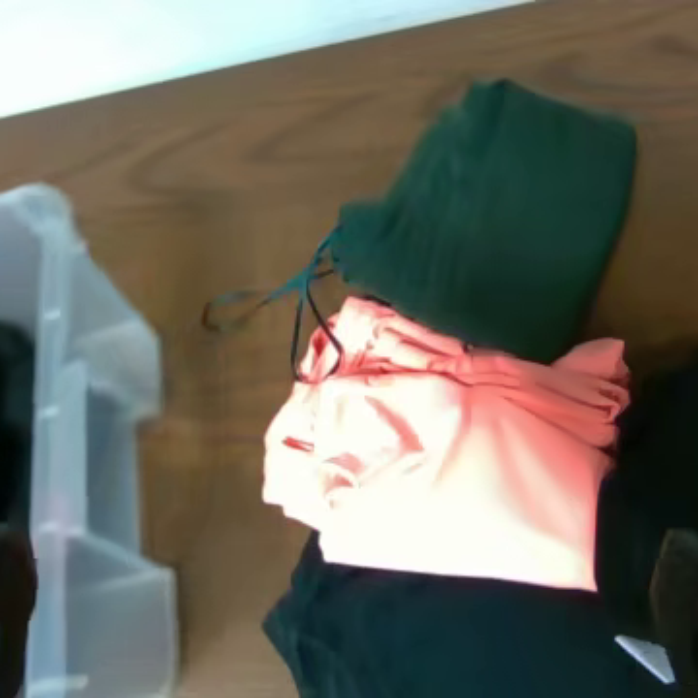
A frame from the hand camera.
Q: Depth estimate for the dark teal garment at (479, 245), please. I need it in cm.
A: 34.9
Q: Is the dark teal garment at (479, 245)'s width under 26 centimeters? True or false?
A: True.
